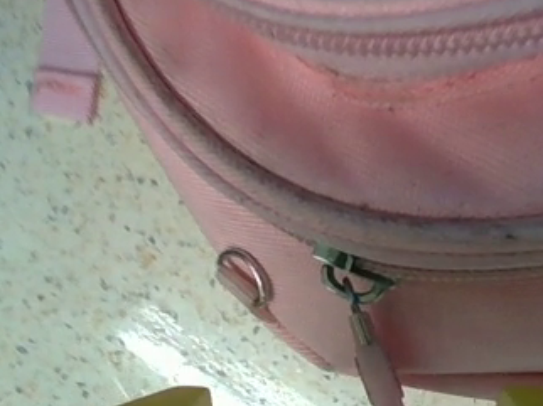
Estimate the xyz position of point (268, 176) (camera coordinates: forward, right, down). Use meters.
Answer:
(0.102, 0.000, -0.004)

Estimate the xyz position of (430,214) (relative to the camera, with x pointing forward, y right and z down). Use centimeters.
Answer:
(9.3, 2.3, 0.2)

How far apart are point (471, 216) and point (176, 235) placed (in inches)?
5.66

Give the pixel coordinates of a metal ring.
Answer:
(245, 267)

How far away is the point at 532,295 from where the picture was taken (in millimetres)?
101

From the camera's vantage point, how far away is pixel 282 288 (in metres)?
0.121

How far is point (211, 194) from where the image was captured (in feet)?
0.399

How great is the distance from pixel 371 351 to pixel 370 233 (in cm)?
2.6

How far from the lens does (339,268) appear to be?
100mm

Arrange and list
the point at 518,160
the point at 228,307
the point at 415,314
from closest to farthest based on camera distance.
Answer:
1. the point at 518,160
2. the point at 415,314
3. the point at 228,307

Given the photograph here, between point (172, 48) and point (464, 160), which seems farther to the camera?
point (172, 48)

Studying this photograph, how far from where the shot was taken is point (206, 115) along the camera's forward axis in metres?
0.110

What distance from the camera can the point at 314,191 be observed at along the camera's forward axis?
0.100 metres

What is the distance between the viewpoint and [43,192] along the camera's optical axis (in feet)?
0.790

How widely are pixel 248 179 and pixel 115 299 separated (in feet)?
0.459

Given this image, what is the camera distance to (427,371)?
11.6cm
